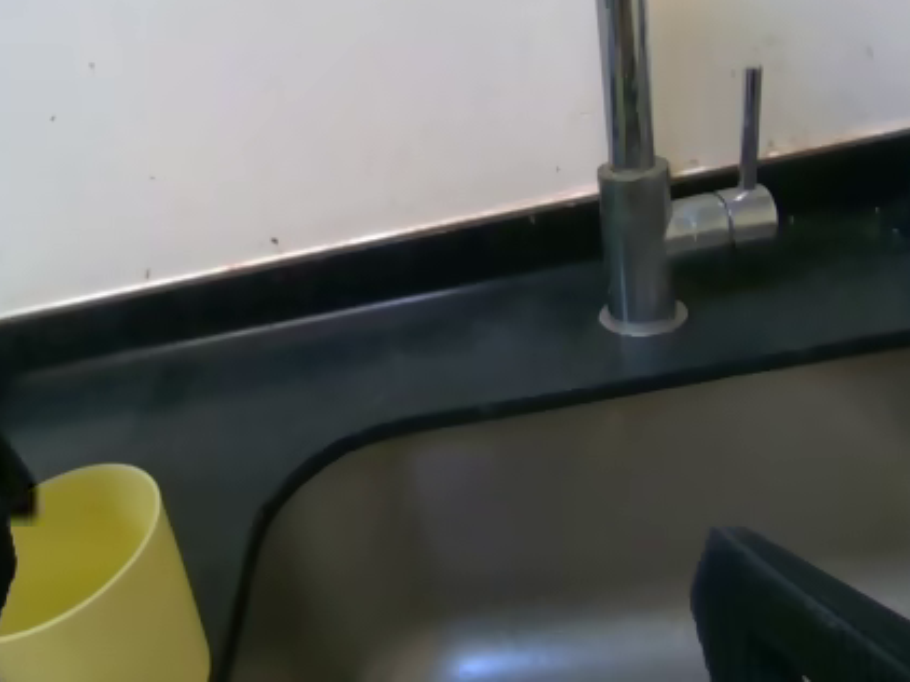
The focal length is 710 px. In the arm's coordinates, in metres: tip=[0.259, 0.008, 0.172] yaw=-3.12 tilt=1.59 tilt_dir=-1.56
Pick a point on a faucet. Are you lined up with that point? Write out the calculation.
Faucet: pixel (654, 227)
Spot straight below the gripper: below the picture
Error right in the picture: about 0.134 m
Error up in the picture: about 0.284 m
Picture right, in the arm's axes = (cos(yaw), sin(yaw)) = (cos(-3.12), sin(-3.12)) = (-1.000, -0.022)
Picture up, in the arm's axes = (-sin(yaw), cos(yaw)) = (0.022, -1.000)
Move = error right * picture right + error up * picture up = 0.134 * (-1.000, -0.022) + 0.284 * (0.022, -1.000) = (-0.128, -0.287) m
New position = tip + move = (0.259, 0.008) + (-0.128, -0.287) = (0.131, -0.279) m
Distance to move = sqrt((-0.128)^2 + (-0.287)^2) = 0.314 m
Lined up (within 0.02 m)? 0.314 >= 0.02, so no
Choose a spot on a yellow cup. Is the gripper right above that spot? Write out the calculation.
Yellow cup: pixel (100, 616)
Spot straight below the gripper: below the picture
Error right in the picture: about -0.103 m
Error up in the picture: about 0.072 m
Picture right, in the arm's axes = (cos(yaw), sin(yaw)) = (cos(-3.12), sin(-3.12)) = (-1.000, -0.022)
Picture up, in the arm's axes = (-sin(yaw), cos(yaw)) = (0.022, -1.000)
Move = error right * picture right + error up * picture up = -0.103 * (-1.000, -0.022) + 0.072 * (0.022, -1.000) = (0.105, -0.070) m
New position = tip + move = (0.259, 0.008) + (0.105, -0.070) = (0.364, -0.062) m
Distance to move = sqrt(0.105^2 + (-0.070)^2) = 0.126 m
Lined up (within 0.02 m)? 0.126 >= 0.02, so no
